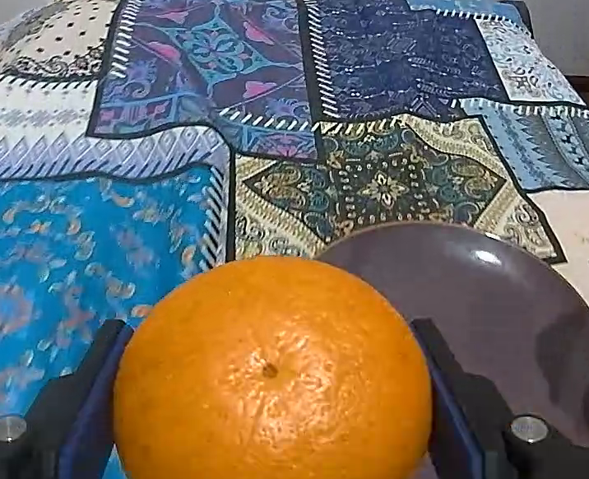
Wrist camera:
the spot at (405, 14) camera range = 53.7 cm
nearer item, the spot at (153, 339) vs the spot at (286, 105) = The spot at (153, 339)
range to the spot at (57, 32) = 41.1 cm
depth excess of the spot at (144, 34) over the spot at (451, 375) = 32.8 cm
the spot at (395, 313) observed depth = 9.8 cm
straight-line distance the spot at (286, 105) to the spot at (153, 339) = 38.1 cm
